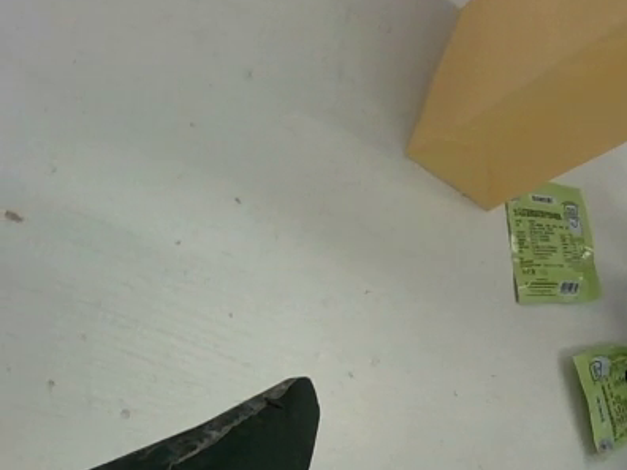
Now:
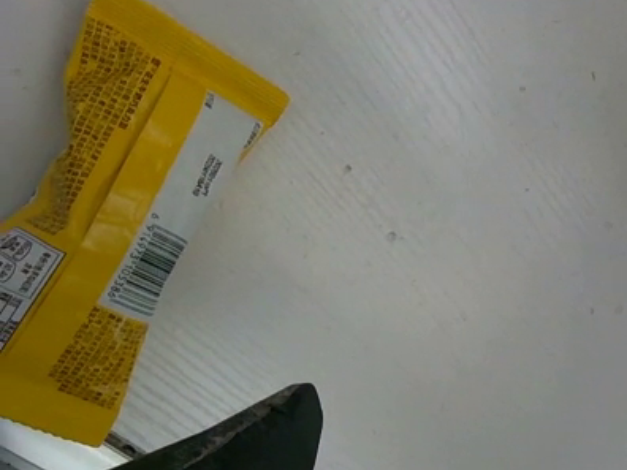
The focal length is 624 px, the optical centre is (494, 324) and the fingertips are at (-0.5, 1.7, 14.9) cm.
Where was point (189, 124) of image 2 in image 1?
out of view
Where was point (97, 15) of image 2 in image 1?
out of view
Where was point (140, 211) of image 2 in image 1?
out of view
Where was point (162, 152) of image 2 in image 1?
out of view
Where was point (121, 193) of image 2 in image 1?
out of view
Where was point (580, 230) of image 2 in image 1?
[301, 318]
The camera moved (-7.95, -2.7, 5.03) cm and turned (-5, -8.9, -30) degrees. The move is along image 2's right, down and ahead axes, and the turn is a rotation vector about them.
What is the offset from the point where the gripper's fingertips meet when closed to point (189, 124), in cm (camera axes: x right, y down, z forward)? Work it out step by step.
Match in image 1: out of view, so can't triangulate
Estimated depth: about 20.5 cm
Right of the camera: about -10.2 cm
Down from the camera: about -6.7 cm
Offset = (right, down, depth) - fingertips = (-10.2, -6.7, 20.5) - (-0.5, 1.7, 14.9) = (-9.7, -8.4, 5.6) cm
If I closed now, would that point be between the fingertips? no
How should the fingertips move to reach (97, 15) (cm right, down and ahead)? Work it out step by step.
Match in image 1: out of view, so can't triangulate
Estimated depth: about 19.2 cm
Right of the camera: about -12.4 cm
Down from the camera: about -9.7 cm
Offset = (right, down, depth) - fingertips = (-12.4, -9.7, 19.2) - (-0.5, 1.7, 14.9) = (-11.9, -11.4, 4.3) cm
If I closed now, would that point be between the fingertips? no
